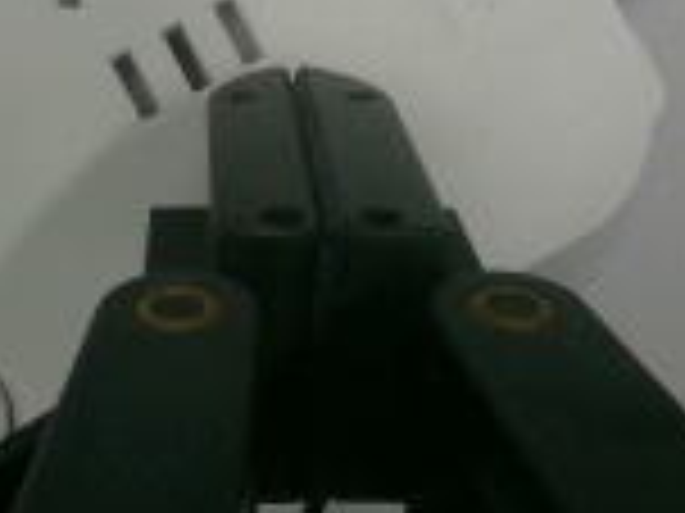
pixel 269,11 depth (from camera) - 0.108m
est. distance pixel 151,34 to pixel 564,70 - 0.047m
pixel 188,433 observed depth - 0.063m
